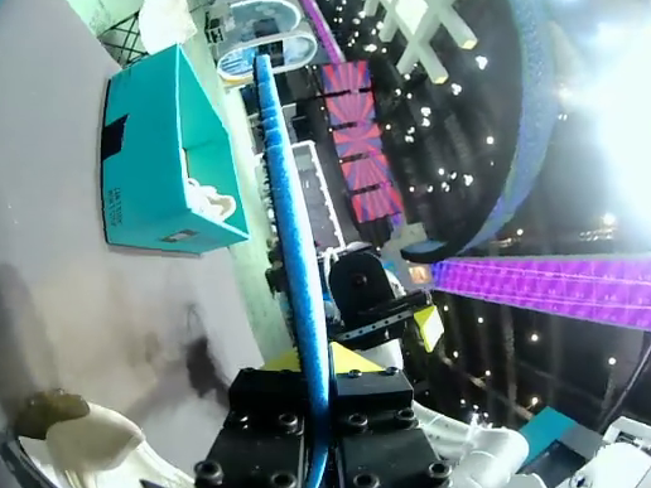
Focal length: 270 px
What's the depth to the spot at (213, 58)? Use a full sentence.
From where the picture was taken, the spot at (213, 58) is about 13.1 feet away.
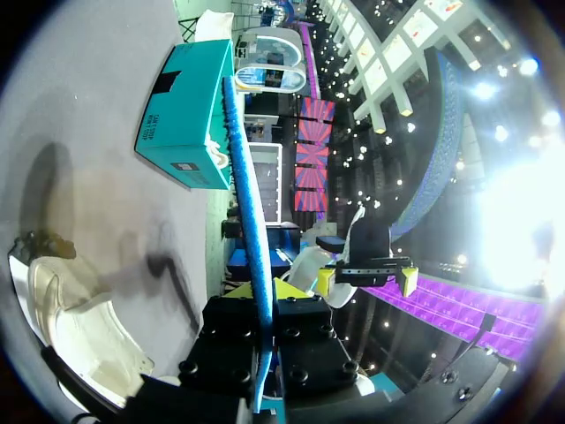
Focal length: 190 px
What's the depth to the spot at (311, 116)? Use a full sentence.
From where the picture was taken, the spot at (311, 116) is about 21.0 feet away.
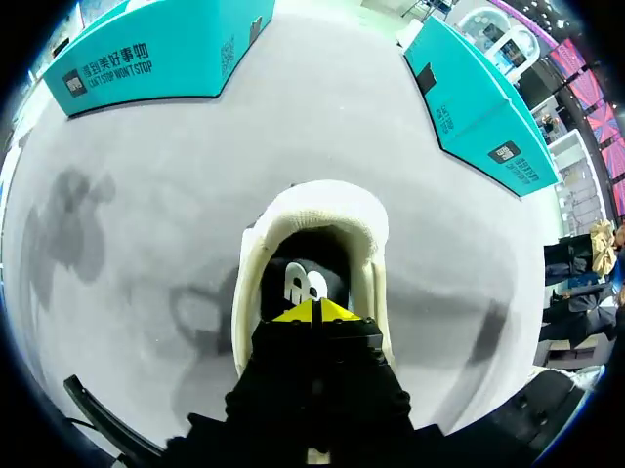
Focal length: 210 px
What's the depth to the spot at (417, 148)? Use a full sentence.
From where the picture was taken, the spot at (417, 148) is about 0.8 feet away.
